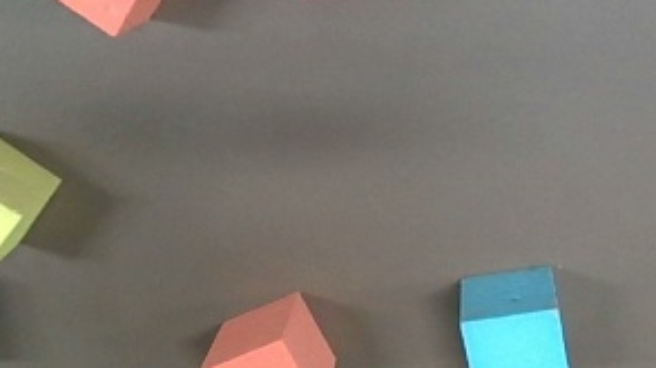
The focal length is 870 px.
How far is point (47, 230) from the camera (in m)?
0.583
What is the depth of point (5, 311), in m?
0.600
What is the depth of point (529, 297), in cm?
54.5
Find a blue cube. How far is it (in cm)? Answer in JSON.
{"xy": [514, 340], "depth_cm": 53.0}
